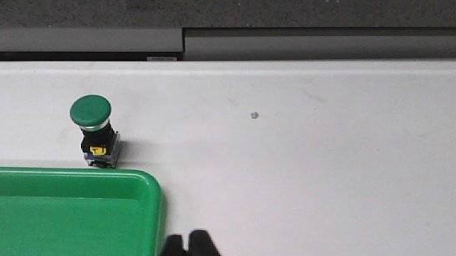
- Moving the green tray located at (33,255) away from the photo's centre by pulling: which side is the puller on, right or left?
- Left
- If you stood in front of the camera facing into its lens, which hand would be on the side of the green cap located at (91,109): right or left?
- Right
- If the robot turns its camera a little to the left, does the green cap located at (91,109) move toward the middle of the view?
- Yes
